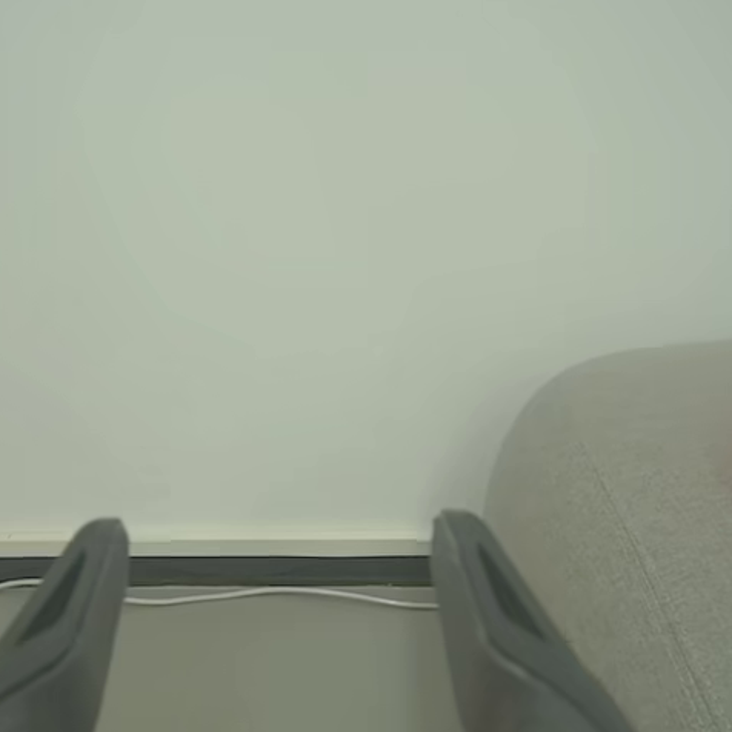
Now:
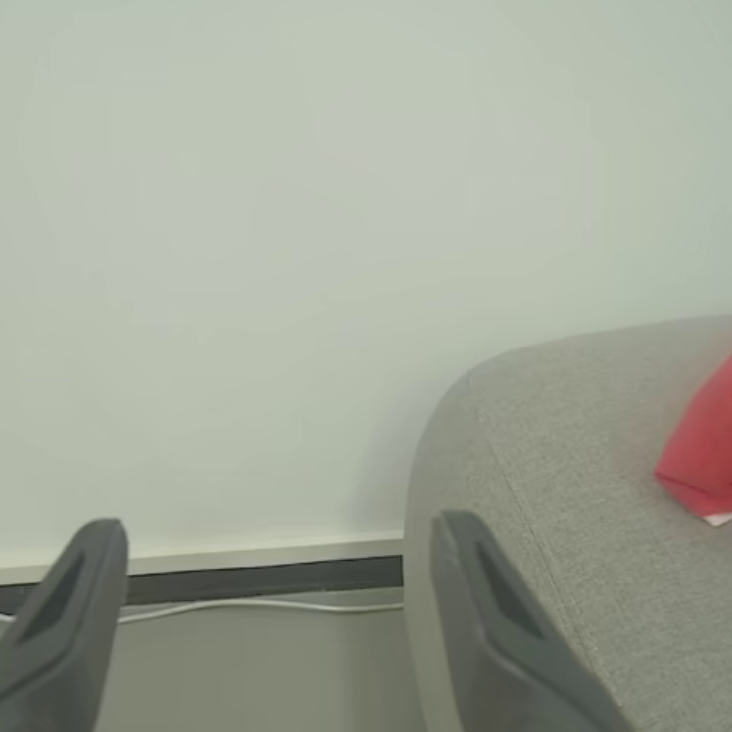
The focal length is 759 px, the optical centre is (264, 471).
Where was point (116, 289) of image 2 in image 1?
[211, 276]
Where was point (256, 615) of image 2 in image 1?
[321, 604]
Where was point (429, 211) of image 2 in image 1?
[526, 213]
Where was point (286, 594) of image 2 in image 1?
[352, 585]
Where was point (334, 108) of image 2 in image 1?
[439, 107]
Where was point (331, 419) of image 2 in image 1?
[411, 414]
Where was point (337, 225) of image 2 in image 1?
[433, 223]
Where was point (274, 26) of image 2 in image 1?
[386, 25]
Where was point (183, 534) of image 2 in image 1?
[256, 519]
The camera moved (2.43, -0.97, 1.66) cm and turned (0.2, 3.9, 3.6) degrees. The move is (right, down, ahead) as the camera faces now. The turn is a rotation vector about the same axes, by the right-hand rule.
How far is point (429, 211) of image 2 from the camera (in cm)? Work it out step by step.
Same point in image 1: (526, 213)
Lens distortion: small
Without the rotation = (526, 213) rotated by (-0.2, -3.9, -3.6) degrees = (453, 207)
Parallax in x = 453 - 429 = 24 px
Pixels from centre = 453 - 264 = 189 px
Depth = (focal length · move right - pixels from centre · move ahead) / parallax = (759 · 2.43 - 189 · 1.66) / 24 = (1844.37 - 313.74) / 24 = 1530.63 / 24 = 63.8 cm
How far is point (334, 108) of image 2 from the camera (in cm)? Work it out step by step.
Same point in image 1: (439, 107)
Lens distortion: small
Without the rotation = (439, 107) rotated by (-0.2, -3.9, -3.6) degrees = (362, 106)
Parallax in x = 362 - 334 = 28 px
Pixels from centre = 362 - 264 = 98 px
Depth = (focal length · move right - pixels from centre · move ahead) / parallax = (759 · 2.43 - 98 · 1.66) / 28 = (1844.37 - 162.68) / 28 = 1681.69 / 28 = 60.1 cm
